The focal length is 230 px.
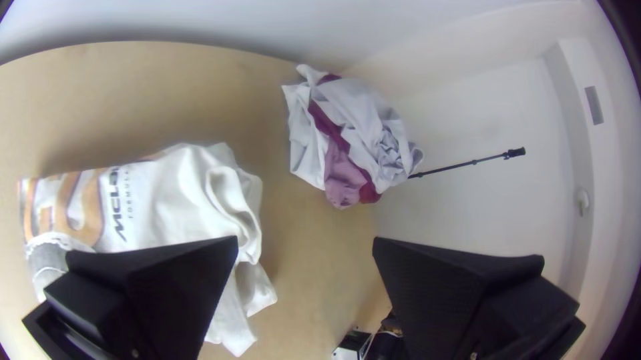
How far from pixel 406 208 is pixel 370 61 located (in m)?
0.804

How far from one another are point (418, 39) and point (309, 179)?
691 millimetres

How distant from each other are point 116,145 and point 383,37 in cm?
75.9

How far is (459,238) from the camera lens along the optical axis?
1019 mm

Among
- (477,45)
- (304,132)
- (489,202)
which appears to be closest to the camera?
(304,132)

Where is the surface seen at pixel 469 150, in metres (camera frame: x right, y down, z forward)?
(0.902, -0.186, 1.013)

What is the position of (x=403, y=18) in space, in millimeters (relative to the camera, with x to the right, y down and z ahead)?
(295, -494, 506)

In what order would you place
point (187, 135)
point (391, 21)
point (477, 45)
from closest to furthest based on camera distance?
point (187, 135)
point (391, 21)
point (477, 45)

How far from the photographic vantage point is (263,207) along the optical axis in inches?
14.12

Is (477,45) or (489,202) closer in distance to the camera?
(477,45)

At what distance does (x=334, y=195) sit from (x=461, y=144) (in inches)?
40.93

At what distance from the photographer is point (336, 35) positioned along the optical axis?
556mm

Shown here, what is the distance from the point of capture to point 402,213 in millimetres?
1213

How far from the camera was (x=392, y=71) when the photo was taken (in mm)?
865

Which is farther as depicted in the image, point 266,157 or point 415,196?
point 415,196

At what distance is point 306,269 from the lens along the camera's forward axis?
39.9cm

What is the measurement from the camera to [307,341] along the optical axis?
0.360m

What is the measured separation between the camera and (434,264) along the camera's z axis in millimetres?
62

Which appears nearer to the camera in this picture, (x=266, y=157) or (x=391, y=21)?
(x=266, y=157)

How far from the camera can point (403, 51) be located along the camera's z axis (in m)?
0.720

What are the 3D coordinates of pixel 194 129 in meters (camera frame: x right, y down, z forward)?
(-0.155, -0.077, 0.293)

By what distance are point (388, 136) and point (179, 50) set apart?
406 millimetres

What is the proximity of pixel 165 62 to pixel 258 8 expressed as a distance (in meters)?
0.230
